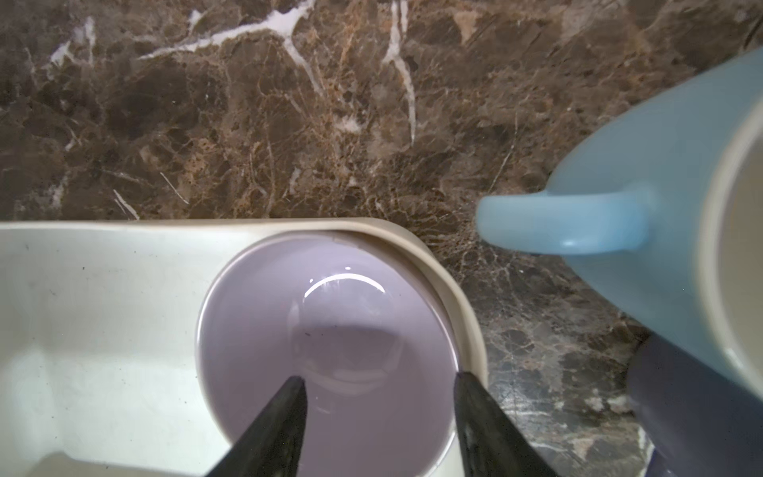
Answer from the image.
Does the end effector have to travel left to line up with the white shallow plastic bin at [82, 314]? Write 1 for yes and 0 for no.
1
Does the end effector need a leftward or rightward shift to align with the round lavender ceramic bowl at [330, 322]?
left
Ignoring left-right and up-down, how far ahead of the fingers along the approach axis is the round lavender ceramic bowl at [330, 322], in inches?
approximately 2.0 inches
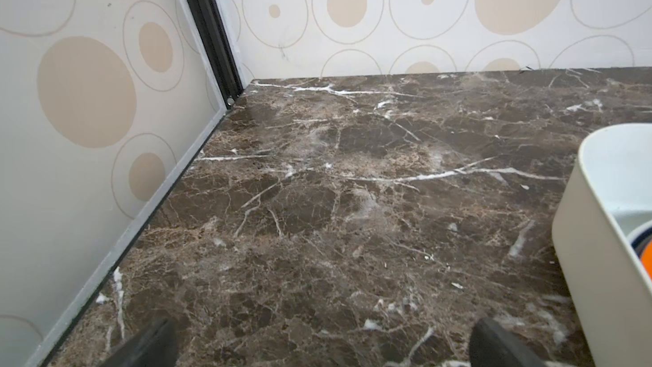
Does the end effector have to travel left to line up with the bin at [588, 248]? Write 1 for yes and 0 for no.
0
Ignoring left-right and up-down, how far ahead of the fingers along the approach axis is the bin at [588, 248], in inches?
approximately 2.7 inches
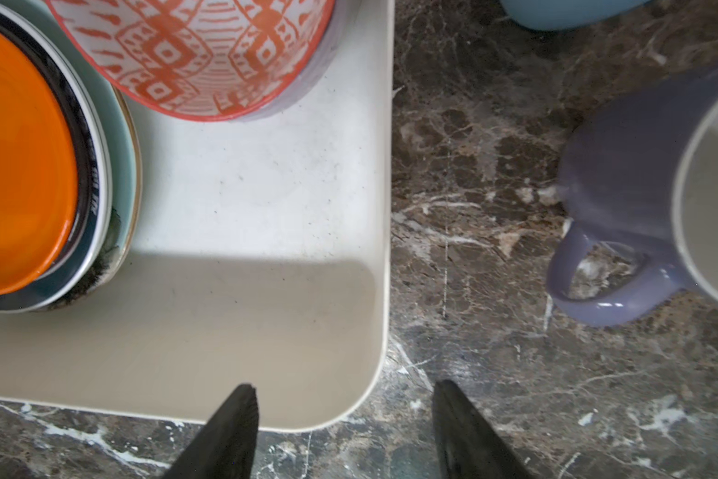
Does the end effector have to travel left to line up with the red-patterned bowl at [190, 30]? Write 1 for yes and 0 for no.
1
Ignoring left-right and up-down, how far ahead of the fingers along the approach axis is the red-patterned bowl at [190, 30], in inches?
approximately 4.5 inches
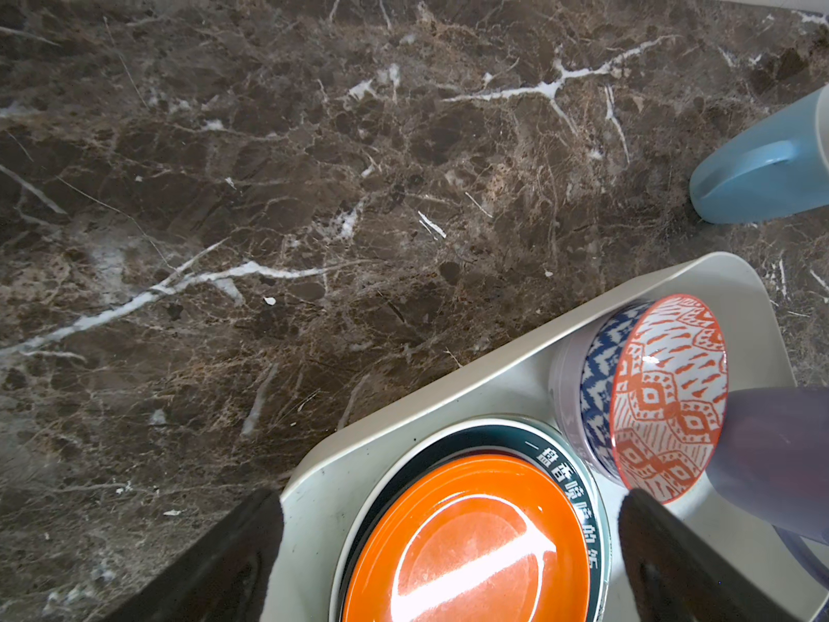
Does the end effector have to travel left to line up with the blue mug? Write 1 for yes and 0 for no.
0
Ignoring left-right and up-down, how far ahead of the fingers along the approach axis is the blue mug, in inches?
approximately 8.2 inches
